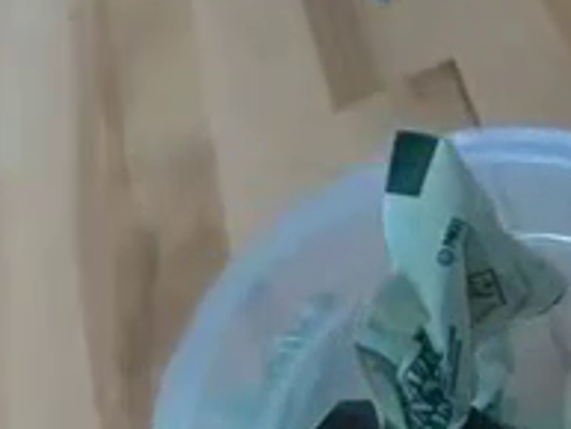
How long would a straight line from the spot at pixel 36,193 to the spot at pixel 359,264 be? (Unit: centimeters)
about 21.6 centimeters
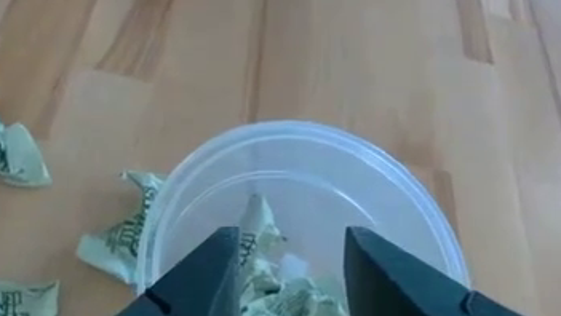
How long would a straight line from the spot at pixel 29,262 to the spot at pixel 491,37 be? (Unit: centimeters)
about 33.3 centimeters
